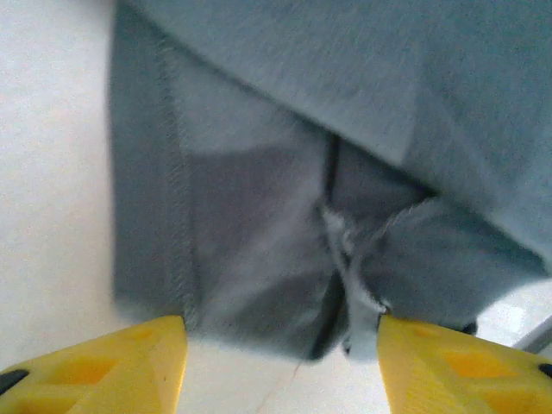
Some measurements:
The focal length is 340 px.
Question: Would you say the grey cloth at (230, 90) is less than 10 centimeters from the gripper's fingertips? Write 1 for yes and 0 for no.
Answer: 1

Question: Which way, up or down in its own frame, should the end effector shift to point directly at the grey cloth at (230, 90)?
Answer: up

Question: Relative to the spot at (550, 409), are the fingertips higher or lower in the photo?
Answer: higher

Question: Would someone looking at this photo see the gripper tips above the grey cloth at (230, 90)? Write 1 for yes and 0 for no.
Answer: 0

